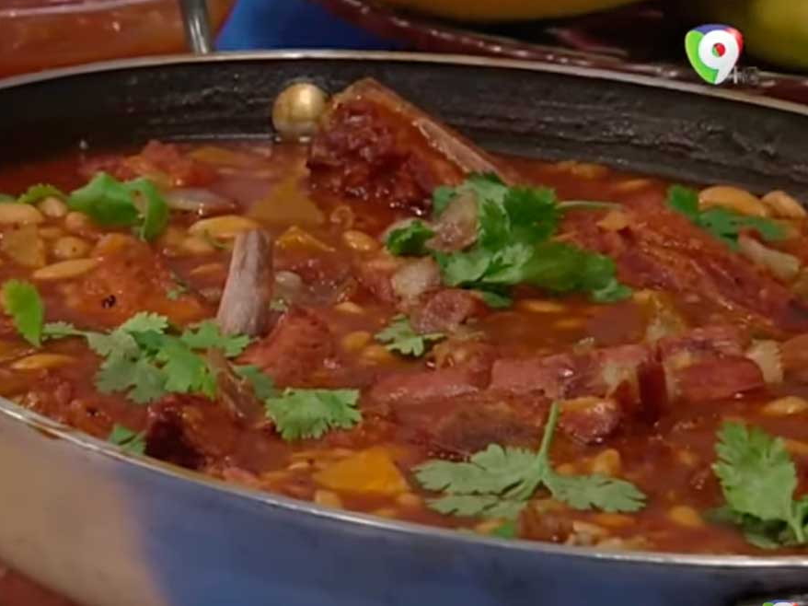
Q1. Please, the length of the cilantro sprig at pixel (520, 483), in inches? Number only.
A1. 2.2

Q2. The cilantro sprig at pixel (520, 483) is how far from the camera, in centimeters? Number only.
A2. 57.8

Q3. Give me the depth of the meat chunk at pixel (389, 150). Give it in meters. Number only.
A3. 0.775

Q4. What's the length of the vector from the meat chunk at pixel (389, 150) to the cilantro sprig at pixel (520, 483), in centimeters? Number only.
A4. 21.9

